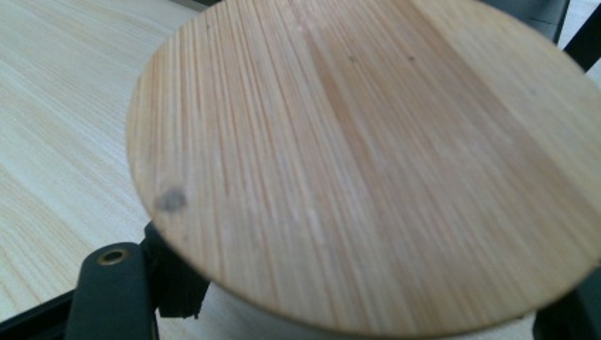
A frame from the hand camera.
Check the photo: how much farther is the spot at (x=40, y=146) than the spot at (x=38, y=264) (m)?
Answer: 0.033
Checking: how far is the spot at (x=51, y=211) from my camera right now (m)?
Answer: 0.129
Note to self: check how much farther the spot at (x=30, y=71) is from the camera than the spot at (x=220, y=309). [m]
Answer: 0.075
What is the distance between the camera and the spot at (x=114, y=211) (m)?
Answer: 0.129
How far is the spot at (x=95, y=101) from me, looking through this camera (m)?
Answer: 0.168
Distance between the spot at (x=114, y=211) and the spot at (x=220, y=309) please
[m]
Answer: 0.063
